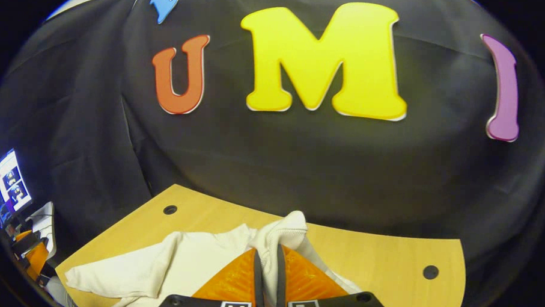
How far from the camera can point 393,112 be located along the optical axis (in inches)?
13.35

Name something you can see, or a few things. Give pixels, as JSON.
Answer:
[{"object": "sleeve", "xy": [283, 230]}]

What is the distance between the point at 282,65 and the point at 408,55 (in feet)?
0.941

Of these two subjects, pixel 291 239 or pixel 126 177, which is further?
pixel 126 177

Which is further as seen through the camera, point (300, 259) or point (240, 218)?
point (240, 218)

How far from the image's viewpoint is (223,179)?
63.6 centimetres

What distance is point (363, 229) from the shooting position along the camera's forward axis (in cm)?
48.2

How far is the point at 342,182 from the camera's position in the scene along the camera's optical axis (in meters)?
0.454

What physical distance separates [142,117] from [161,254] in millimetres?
668

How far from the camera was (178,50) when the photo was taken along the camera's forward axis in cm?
49.7

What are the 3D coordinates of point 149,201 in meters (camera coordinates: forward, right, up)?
(0.672, -0.519, -0.224)

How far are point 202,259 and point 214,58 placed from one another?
1.993ft

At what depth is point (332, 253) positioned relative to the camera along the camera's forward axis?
416mm

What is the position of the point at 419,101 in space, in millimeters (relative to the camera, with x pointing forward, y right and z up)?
(304, 306, 130)

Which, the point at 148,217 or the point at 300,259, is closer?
the point at 300,259

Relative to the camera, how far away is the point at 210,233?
496mm

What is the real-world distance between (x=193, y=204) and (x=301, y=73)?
61.1cm

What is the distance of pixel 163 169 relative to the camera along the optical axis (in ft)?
2.636
